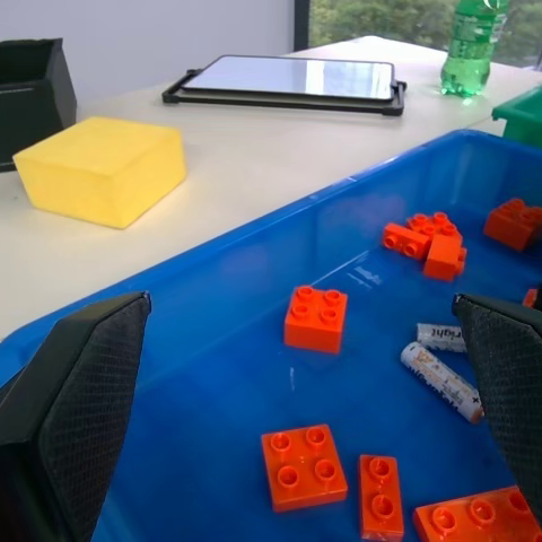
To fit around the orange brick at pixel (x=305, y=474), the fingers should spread 3.0 centimeters.
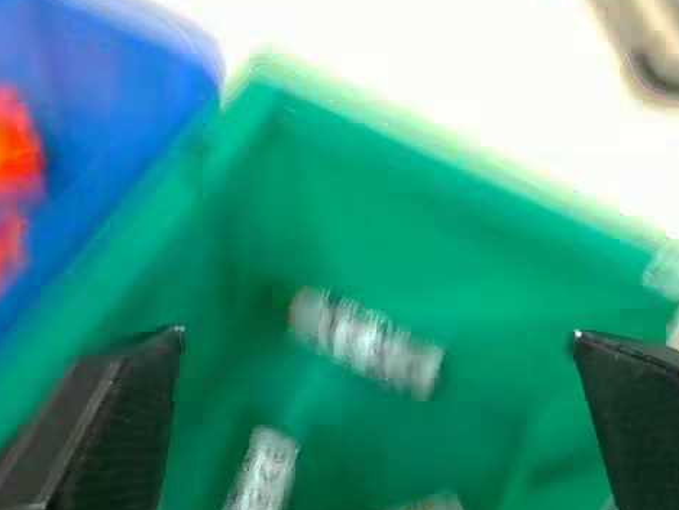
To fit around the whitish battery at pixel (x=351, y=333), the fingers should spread 2.0 centimeters.
